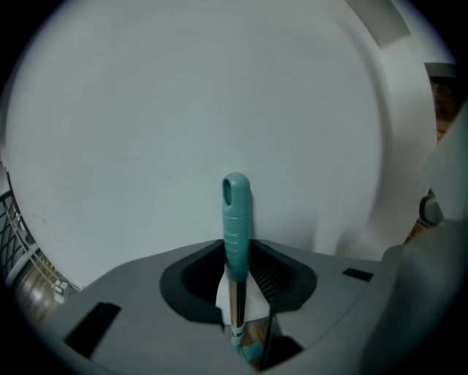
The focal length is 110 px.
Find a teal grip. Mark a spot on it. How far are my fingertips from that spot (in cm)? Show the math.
Where the fingertips would meet: at (242, 237), depth ≈ 11.0 cm
Teal grip: at (236, 185), depth ≈ 8.2 cm
Ahead = object depth - fingertip depth = 8.2 - 11.0 = -2.8 cm
Right of the fingertips ≈ -0.7 cm
Down from the fingertips ≈ -5.4 cm
Distance = sqrt(ahead^2 + right^2 + down^2) = sqrt((-2.8)^2 + (-0.7)^2 + (-5.4)^2) = 6.1 cm
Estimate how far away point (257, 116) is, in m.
0.077
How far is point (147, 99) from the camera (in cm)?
6.6
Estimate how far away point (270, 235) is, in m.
0.107
